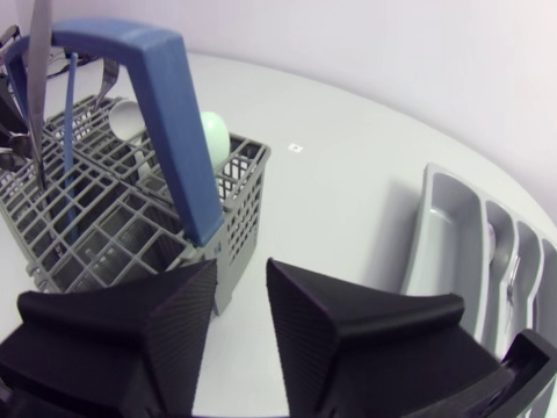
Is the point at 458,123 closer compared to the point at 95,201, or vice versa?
the point at 95,201

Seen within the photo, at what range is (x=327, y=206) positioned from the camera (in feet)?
0.987

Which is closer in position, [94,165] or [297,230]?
[94,165]

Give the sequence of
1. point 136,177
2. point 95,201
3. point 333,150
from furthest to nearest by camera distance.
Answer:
point 333,150 > point 136,177 > point 95,201

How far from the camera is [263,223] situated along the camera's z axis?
0.907 feet

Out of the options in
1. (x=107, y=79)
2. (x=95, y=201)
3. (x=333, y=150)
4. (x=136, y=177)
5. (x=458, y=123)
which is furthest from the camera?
(x=458, y=123)

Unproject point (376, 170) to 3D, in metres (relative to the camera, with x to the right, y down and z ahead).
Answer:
(0.140, -0.053, 0.354)

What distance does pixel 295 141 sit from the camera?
376 millimetres

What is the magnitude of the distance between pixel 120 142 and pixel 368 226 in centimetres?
25.8

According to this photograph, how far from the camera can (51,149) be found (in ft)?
0.487

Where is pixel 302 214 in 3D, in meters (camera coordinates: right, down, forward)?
(0.026, 0.006, 0.290)

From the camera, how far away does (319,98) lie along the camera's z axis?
1.572 feet

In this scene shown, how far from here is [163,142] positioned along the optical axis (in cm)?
7.8

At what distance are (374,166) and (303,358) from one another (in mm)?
337

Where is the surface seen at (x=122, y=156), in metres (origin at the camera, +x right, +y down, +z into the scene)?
(-0.106, -0.036, 0.155)

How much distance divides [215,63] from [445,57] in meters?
0.533

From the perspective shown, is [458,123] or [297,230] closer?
[297,230]

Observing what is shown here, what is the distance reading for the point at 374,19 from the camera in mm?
396

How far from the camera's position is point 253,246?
8.97 inches

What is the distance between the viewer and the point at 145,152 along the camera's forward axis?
15.5 centimetres

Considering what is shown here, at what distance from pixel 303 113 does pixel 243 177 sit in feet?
1.082

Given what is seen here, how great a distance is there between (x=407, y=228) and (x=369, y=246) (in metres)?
0.064

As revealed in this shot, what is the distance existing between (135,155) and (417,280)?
23.0 cm
